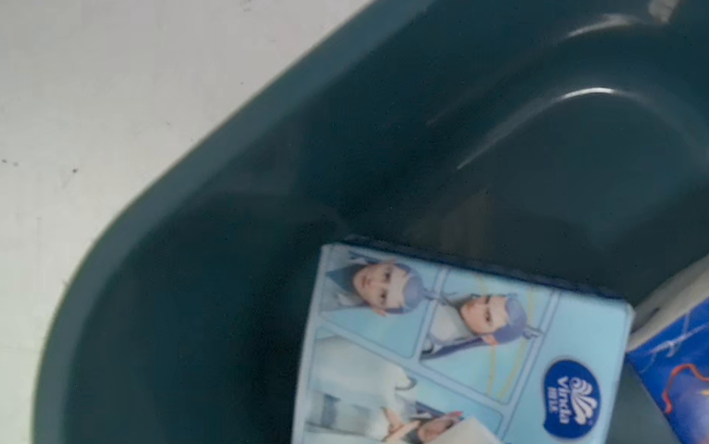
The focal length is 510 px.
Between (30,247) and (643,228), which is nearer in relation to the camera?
(643,228)

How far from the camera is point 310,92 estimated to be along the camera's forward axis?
3.38 inches

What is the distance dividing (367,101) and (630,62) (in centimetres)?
7.5

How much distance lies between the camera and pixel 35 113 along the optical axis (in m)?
0.17

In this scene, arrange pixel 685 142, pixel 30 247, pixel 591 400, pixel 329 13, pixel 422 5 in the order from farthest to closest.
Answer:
pixel 30 247 → pixel 329 13 → pixel 685 142 → pixel 591 400 → pixel 422 5

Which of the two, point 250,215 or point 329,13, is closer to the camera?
point 250,215

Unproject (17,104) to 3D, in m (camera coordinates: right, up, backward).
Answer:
(-0.082, 0.027, -0.173)

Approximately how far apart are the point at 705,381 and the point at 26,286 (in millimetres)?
181

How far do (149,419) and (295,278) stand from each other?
1.86 inches

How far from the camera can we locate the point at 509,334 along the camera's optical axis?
0.359ft

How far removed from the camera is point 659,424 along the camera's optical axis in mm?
125

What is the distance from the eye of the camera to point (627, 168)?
12.9 cm

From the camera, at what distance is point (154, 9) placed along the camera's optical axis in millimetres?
163

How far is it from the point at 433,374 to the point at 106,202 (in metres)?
0.10

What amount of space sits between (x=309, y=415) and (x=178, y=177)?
60 mm

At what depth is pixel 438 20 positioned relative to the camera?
0.09 meters

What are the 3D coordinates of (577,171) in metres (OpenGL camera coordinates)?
(0.061, 0.014, -0.133)

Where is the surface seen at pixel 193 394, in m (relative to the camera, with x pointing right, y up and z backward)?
(-0.032, -0.035, -0.120)

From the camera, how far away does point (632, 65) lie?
0.405ft

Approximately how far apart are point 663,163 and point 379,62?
3.45 inches

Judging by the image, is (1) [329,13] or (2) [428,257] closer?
(2) [428,257]

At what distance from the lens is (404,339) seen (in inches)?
4.60

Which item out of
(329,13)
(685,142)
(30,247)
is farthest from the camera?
(30,247)
